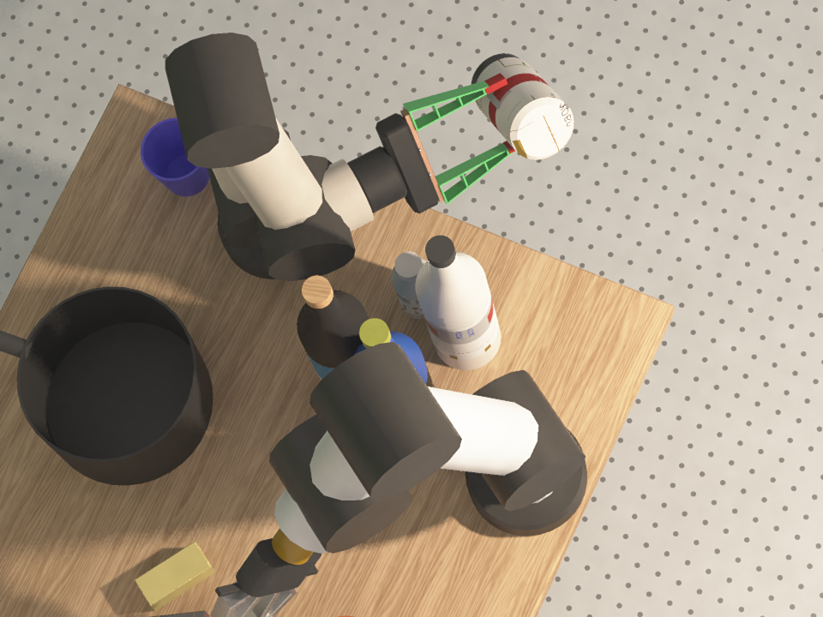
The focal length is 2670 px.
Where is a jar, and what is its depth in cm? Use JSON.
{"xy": [525, 108], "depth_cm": 285.0}
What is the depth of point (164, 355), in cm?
303.2
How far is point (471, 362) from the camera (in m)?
2.966
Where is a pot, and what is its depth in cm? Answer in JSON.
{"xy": [113, 385], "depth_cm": 302.8}
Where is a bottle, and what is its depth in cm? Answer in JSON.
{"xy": [457, 306], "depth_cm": 280.0}
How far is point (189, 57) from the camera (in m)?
2.685
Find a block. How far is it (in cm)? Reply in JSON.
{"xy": [174, 576], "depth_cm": 292.4}
